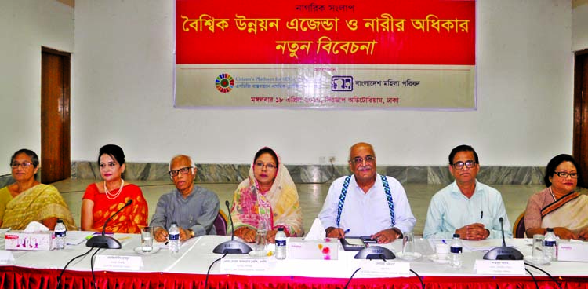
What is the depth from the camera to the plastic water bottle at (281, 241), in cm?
244.9
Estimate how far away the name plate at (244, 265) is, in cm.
228.5
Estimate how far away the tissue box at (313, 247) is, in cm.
243.2
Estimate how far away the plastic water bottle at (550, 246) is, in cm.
245.9
